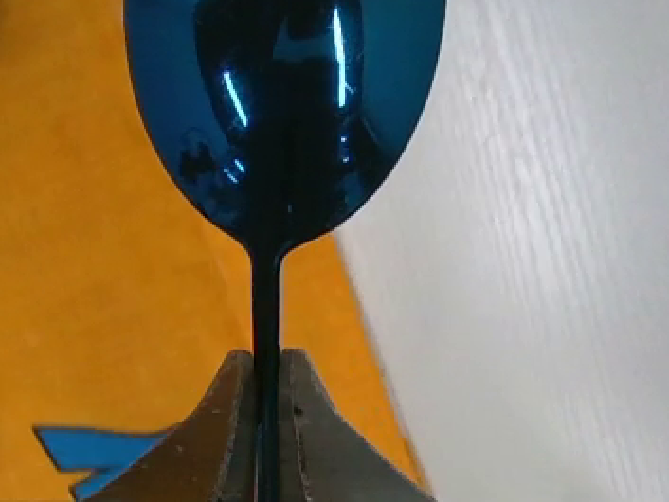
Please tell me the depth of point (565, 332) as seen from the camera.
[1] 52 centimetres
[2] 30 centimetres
2
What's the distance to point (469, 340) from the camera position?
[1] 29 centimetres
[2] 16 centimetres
1
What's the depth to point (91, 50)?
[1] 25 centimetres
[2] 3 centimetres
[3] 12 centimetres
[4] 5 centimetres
1
